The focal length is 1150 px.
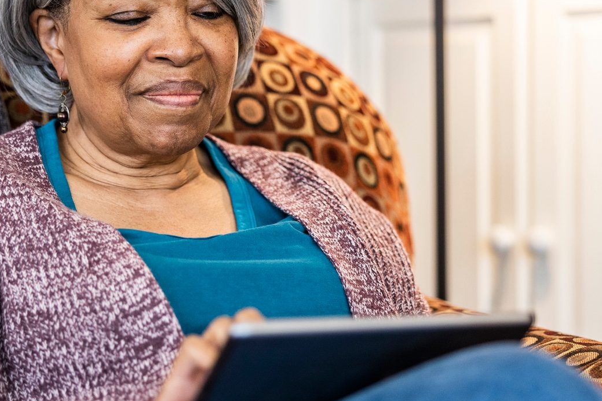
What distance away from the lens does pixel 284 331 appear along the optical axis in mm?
726

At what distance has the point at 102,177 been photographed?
1.25 m

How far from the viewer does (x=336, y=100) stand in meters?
1.58

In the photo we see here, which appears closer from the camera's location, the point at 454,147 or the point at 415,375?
the point at 415,375

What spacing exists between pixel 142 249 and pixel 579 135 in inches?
41.9

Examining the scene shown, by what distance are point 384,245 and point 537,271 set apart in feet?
2.80

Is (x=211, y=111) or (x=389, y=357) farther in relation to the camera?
(x=211, y=111)

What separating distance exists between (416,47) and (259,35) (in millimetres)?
988

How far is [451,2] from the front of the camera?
218 cm

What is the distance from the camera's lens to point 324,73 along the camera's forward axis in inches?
63.6

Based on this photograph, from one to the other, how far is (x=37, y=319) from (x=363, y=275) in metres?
0.37

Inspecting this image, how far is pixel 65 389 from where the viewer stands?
1035mm

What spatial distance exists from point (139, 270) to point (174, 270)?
7 cm

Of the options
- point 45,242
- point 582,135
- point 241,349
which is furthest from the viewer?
point 582,135

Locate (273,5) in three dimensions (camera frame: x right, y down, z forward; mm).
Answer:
(-57, -400, 2346)

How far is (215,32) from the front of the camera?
121cm

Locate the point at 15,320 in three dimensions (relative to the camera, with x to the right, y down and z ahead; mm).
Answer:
(-261, 110, 1042)

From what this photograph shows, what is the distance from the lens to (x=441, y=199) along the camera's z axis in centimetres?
202

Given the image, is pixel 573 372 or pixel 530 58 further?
pixel 530 58

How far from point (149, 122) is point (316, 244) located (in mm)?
222

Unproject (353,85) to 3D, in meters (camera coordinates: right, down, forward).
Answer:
(0.07, -0.16, 1.64)

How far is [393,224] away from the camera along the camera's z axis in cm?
156

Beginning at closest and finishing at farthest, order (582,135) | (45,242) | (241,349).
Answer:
(241,349) < (45,242) < (582,135)
